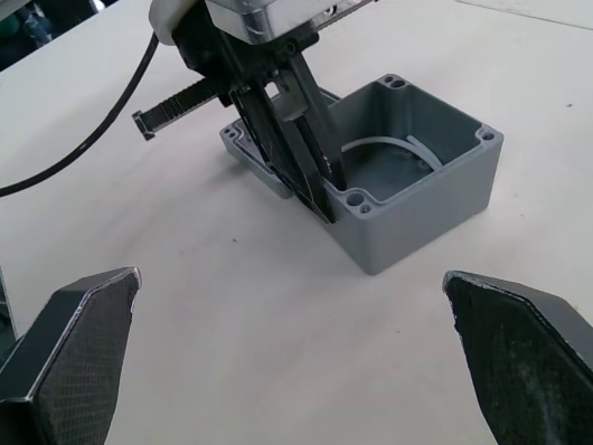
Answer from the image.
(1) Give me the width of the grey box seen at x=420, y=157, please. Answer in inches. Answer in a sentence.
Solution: The estimated width of the grey box seen at x=420, y=157 is 2.9 inches.
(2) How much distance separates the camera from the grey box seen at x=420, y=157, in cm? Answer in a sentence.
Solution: The distance from the camera to the grey box seen at x=420, y=157 is 22.6 centimetres.
